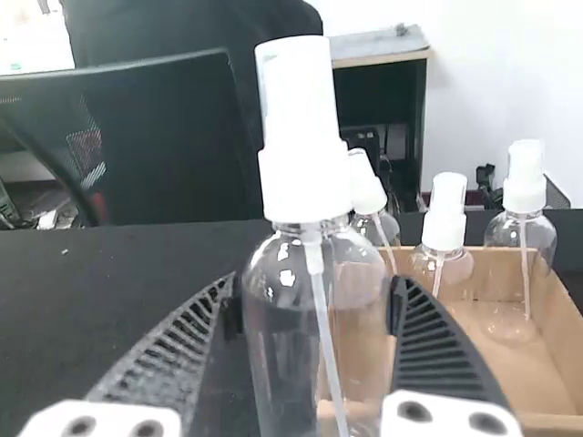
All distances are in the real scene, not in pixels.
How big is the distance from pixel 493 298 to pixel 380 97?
1.554 metres

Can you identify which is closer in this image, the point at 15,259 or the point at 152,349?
the point at 152,349

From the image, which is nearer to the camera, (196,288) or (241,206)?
(196,288)

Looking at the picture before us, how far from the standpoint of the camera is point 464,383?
85mm

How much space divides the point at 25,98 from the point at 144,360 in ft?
2.328

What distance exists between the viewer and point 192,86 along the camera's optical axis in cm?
62.0

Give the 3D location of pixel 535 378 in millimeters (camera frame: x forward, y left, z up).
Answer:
(282, -170, -111)

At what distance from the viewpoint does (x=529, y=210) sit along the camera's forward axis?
0.274 m

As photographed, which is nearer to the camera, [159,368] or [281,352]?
[159,368]

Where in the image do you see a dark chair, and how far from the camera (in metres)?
(156, 137), 0.680 metres

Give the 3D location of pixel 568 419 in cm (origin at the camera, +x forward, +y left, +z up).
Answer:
(20.9, -14.5, -10.4)

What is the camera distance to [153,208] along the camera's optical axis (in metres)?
0.778

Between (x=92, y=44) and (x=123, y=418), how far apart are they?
81.4 cm

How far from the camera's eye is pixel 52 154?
726mm

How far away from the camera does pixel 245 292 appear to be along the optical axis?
126 millimetres

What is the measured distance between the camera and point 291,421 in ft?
0.415

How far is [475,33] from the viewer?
4.693 feet

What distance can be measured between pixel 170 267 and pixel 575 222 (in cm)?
39.6
